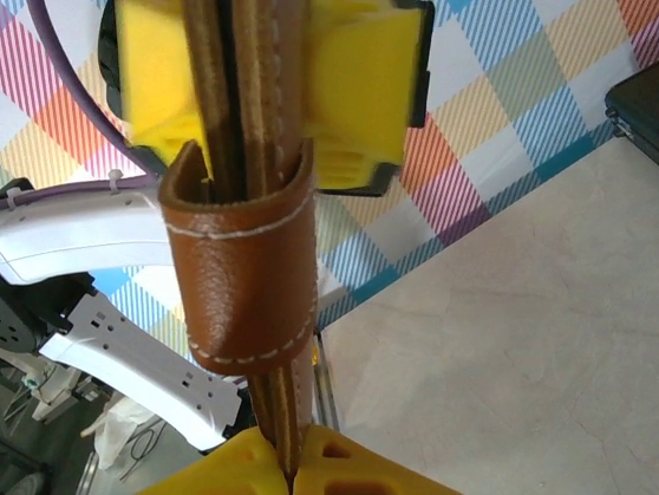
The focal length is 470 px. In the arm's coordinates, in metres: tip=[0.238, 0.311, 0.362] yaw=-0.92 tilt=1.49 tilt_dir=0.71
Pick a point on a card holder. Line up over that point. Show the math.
Card holder: pixel (248, 269)
Going straight down, the gripper lands: below the picture
Gap right in the picture ≈ 0.024 m
Gap up in the picture ≈ -0.012 m, ignoring height (the point only appears above the landing spot because of the viewpoint)
Picture right, in the arm's axes = (cos(yaw), sin(yaw)) = (cos(-0.92), sin(-0.92)) = (0.606, -0.796)
Picture up, in the arm's axes = (-sin(yaw), cos(yaw)) = (0.796, 0.606)
Move = gap right × picture right + gap up × picture up = 0.024 × (0.606, -0.796) + (-0.012) × (0.796, 0.606) = (0.005, -0.026) m
Target = tip + move = (0.238, 0.311) + (0.005, -0.026) = (0.243, 0.285) m
Length of the move = √(0.005² + (-0.026)²) = 0.026 m
Already lined up (within 0.02 m)? 0.026 ≥ 0.02, so no
